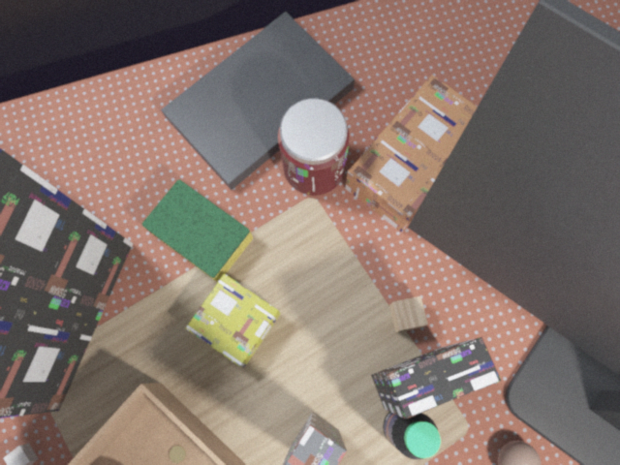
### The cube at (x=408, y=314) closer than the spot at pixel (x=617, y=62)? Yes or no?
No

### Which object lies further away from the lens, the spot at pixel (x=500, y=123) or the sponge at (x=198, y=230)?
The sponge at (x=198, y=230)

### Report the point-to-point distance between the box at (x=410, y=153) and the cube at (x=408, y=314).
181mm

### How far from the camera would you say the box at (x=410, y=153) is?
651mm

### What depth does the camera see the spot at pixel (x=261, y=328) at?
631mm

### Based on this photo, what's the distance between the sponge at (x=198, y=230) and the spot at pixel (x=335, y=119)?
201mm

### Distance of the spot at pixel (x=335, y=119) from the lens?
606mm

